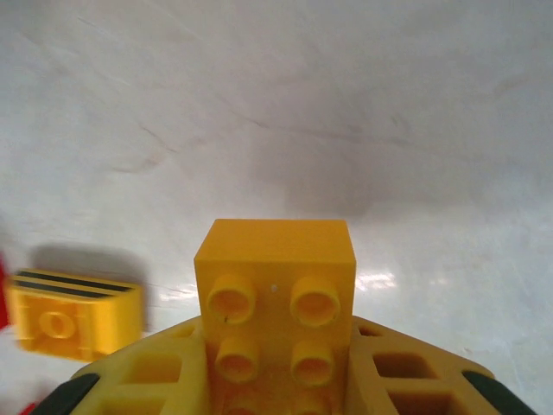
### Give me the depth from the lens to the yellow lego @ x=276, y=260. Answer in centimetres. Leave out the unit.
6.5

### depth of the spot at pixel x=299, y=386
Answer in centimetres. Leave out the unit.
7.1

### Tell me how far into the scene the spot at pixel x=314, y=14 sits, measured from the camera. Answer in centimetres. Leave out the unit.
12.2

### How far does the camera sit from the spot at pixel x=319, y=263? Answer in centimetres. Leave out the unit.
6.5

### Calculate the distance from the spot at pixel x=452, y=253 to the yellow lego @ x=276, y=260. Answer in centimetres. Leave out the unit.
10.0

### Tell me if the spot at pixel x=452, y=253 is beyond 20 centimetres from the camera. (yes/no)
no

